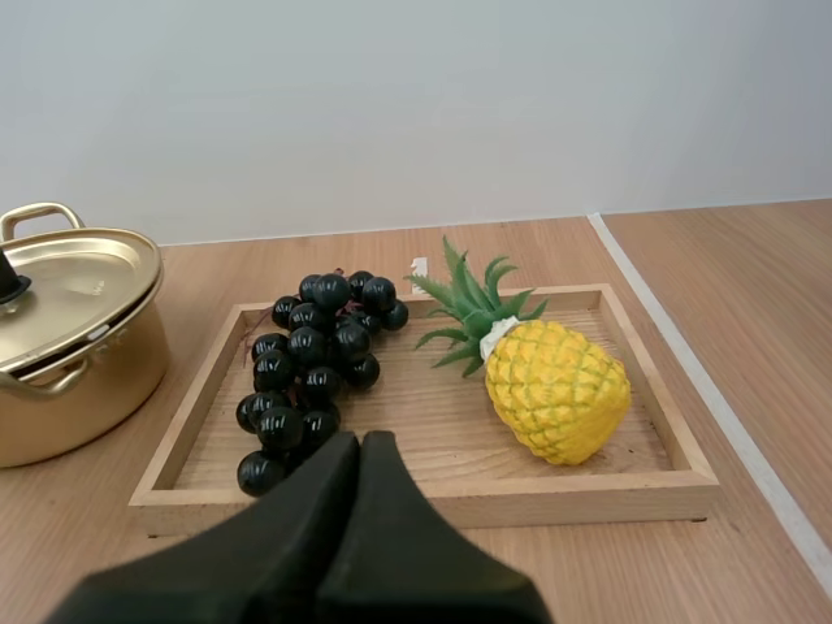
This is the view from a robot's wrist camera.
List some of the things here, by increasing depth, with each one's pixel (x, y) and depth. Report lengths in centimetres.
yellow toy pineapple: [559, 393], 21.6 cm
wooden tray: [472, 468], 24.9 cm
gold metal pot: [83, 345], 25.4 cm
black grape bunch: [323, 350], 26.2 cm

